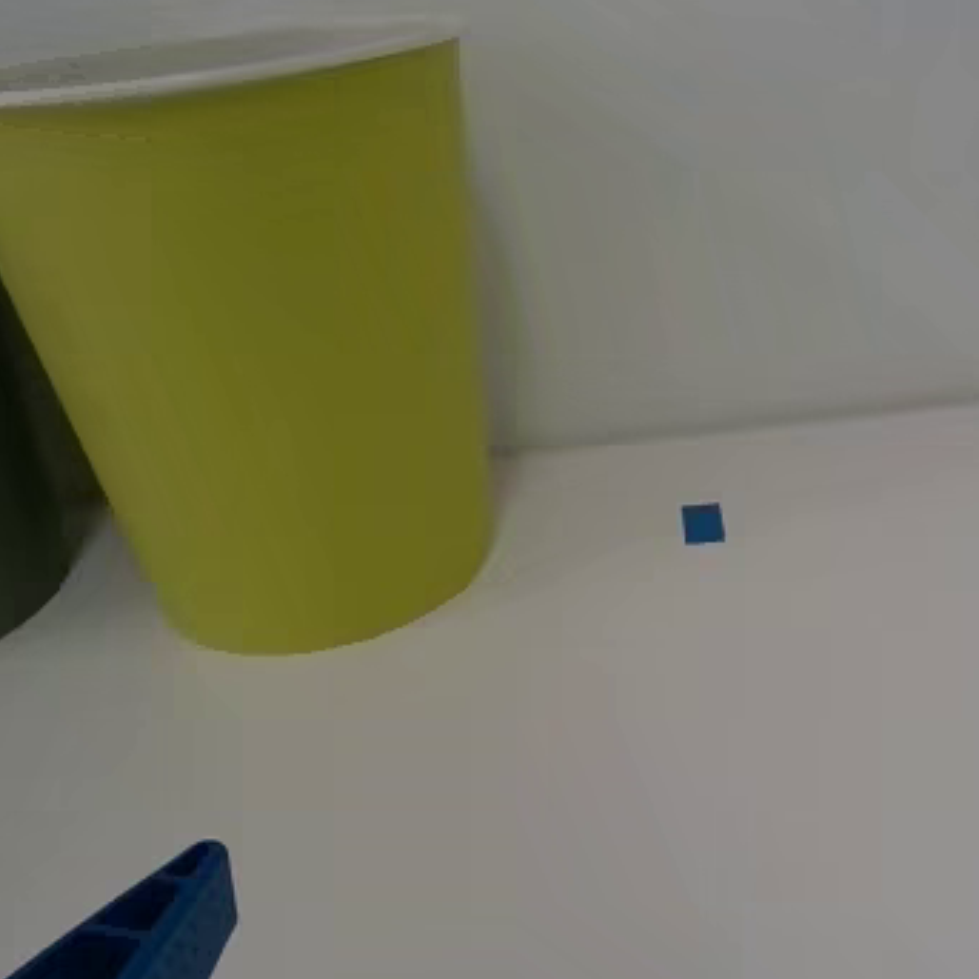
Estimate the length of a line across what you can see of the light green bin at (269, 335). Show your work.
Real span ≈ 28.0 cm
Edge pixels: (206, 47), (262, 655)
Apparent span = sqrt((262 - 206)^2 + (655 - 47)^2) = 611 px
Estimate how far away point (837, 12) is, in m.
0.531
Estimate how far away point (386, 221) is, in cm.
40.4
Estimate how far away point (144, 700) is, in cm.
45.2
